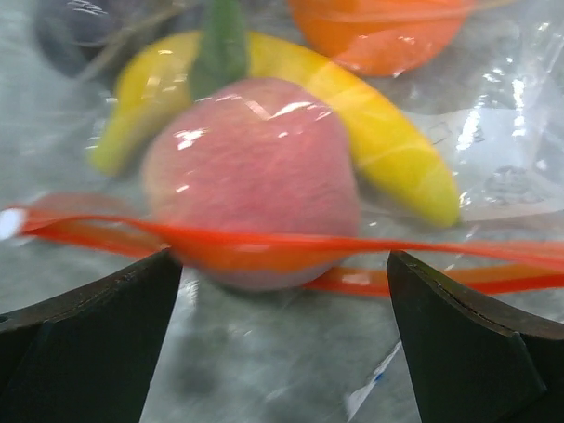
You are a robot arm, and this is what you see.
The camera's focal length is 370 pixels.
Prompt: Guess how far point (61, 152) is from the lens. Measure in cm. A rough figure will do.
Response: That's 18 cm.

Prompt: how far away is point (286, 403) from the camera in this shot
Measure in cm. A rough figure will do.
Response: Around 16 cm.

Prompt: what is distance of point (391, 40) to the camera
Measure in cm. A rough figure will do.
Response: Point (391, 40) sits about 16 cm away.

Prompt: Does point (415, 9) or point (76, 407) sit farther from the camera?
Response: Point (415, 9) is the farther one.

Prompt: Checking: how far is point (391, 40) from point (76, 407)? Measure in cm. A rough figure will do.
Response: I'd say 17 cm.

